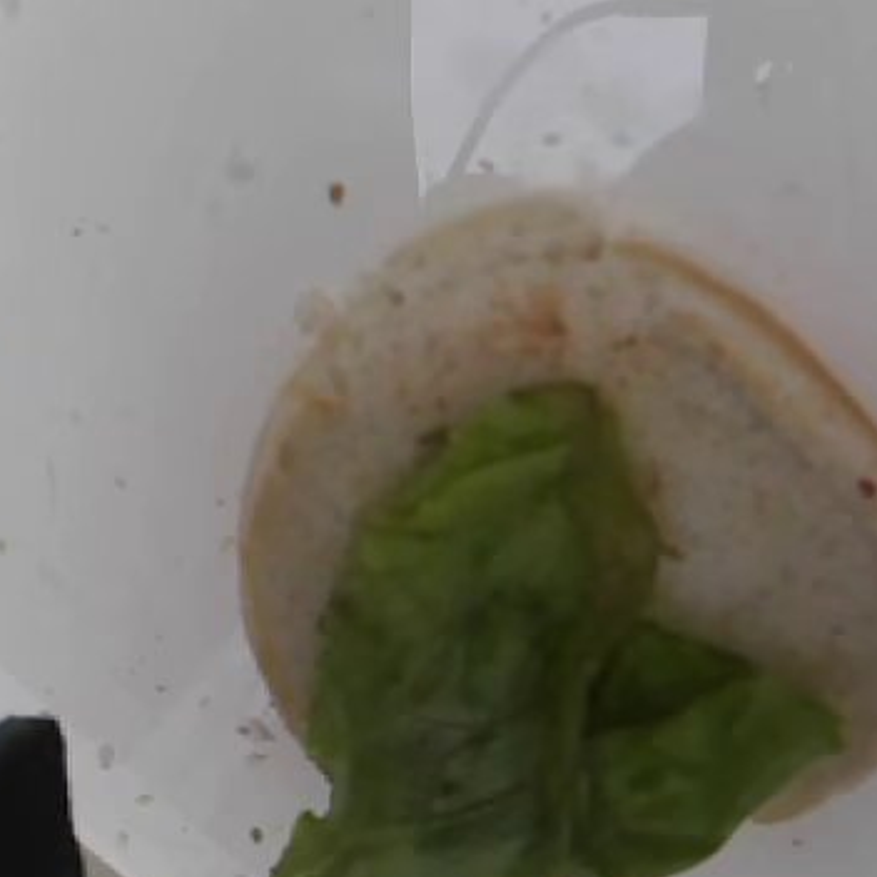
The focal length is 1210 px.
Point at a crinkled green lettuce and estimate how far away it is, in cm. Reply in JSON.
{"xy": [489, 668], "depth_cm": 14.3}
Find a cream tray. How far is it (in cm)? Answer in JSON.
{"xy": [73, 218], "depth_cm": 15.9}
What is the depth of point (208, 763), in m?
0.194
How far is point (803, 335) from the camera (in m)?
0.146
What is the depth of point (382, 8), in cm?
14.0
